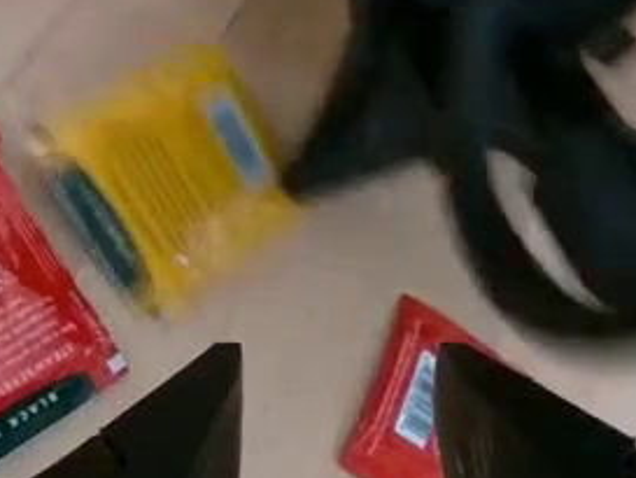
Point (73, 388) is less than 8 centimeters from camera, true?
No.
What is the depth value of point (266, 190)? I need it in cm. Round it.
25 centimeters.
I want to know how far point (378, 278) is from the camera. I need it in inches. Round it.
10 inches.
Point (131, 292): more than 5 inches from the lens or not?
Yes.
